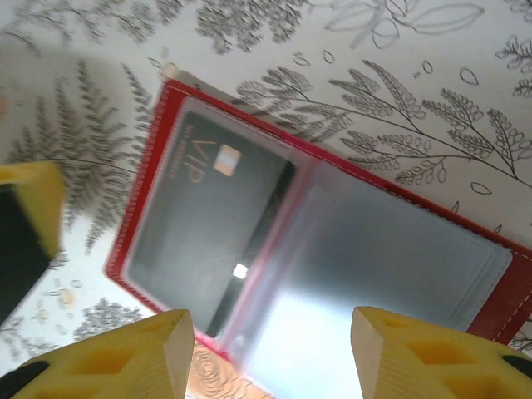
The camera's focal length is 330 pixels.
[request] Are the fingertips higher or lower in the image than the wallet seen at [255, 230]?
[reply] lower
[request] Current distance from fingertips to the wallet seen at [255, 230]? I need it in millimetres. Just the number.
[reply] 49
